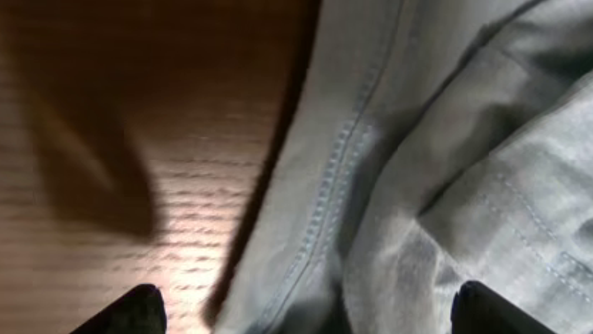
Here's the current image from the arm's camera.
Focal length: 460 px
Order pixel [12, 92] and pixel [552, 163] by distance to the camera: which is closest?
pixel [12, 92]
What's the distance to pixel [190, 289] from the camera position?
5 inches
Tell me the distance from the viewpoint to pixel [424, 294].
5 inches
